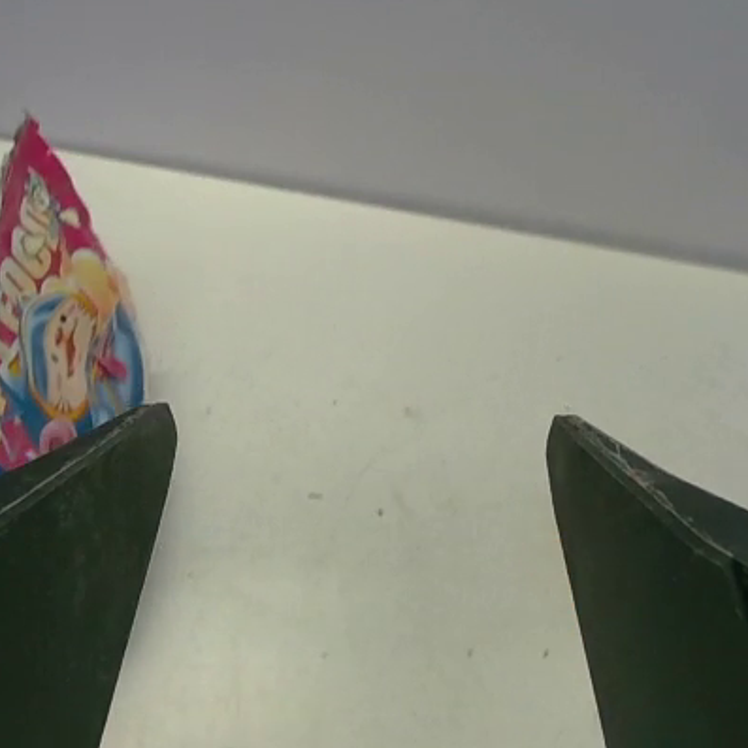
Approach-axis distance from fingertips to the bag located at (27, 325), please. Measure in centimetres.
17.3

sideways offset the bag located at (27, 325) vs gripper
Measure in centimetres.
left 18.9

